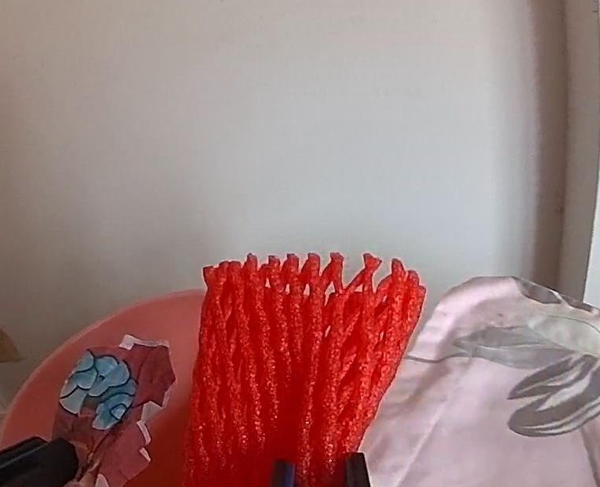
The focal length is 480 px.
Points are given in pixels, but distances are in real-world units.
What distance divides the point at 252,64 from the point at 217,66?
4.3cm

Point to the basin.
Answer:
(56,372)

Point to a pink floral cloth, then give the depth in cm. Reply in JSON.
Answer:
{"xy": [590, 427], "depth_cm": 22.1}

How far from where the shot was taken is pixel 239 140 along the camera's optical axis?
2.050 ft

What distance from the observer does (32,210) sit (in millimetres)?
696

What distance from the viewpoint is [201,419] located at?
13.2 centimetres

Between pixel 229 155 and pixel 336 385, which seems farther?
pixel 229 155

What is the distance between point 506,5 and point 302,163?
33.5cm

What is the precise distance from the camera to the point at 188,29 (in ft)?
1.825

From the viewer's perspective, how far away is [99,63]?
58.1 cm

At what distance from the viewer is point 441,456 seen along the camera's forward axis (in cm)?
22.9

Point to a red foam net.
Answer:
[292, 395]

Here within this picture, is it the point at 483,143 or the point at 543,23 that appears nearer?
the point at 543,23

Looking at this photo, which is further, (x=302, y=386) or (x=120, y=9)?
(x=120, y=9)

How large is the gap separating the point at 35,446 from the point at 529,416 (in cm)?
25.5

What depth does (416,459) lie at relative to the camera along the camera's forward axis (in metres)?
0.229

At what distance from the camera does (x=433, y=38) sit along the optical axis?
535mm

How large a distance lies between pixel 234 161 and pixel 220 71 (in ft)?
0.406

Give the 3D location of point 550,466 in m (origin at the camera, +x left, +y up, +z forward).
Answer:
(-0.133, -0.112, 0.210)

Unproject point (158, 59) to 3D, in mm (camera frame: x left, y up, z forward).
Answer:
(180, 244, 578)
